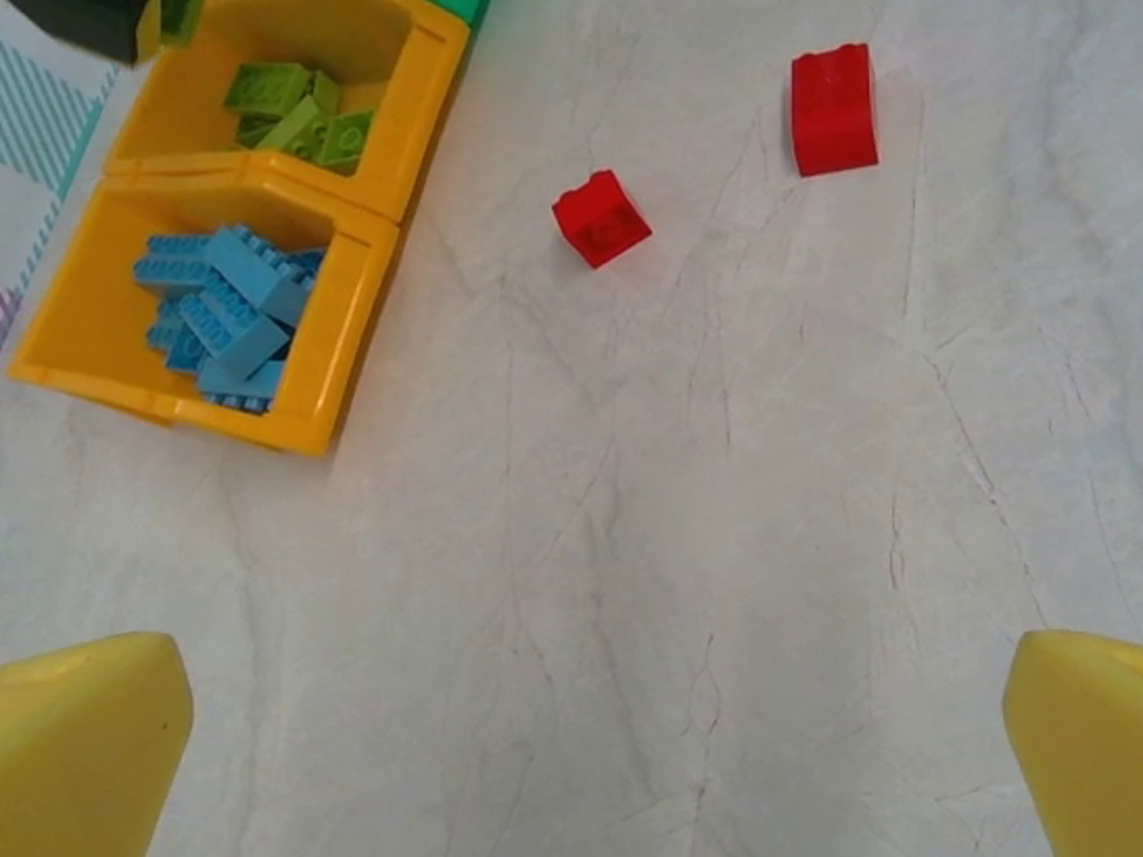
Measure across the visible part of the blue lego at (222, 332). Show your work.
Actual span ≈ 2.8 cm
Edges: (207, 348), (250, 305)
Apparent span = √((250 - 207)² + (348 - 305)²) = 61 px
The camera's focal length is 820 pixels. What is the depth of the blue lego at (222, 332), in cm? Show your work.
Depth = focal length × actual span / apparent span = 820 × 2.8 / 61 = 37.6 cm
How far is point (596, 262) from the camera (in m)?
0.373
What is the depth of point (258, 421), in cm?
36.5
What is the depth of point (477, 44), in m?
0.471
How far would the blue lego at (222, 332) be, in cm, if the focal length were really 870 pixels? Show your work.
Depth = focal length × actual span / apparent span = 870 × 2.8 / 61 = 39.9 cm
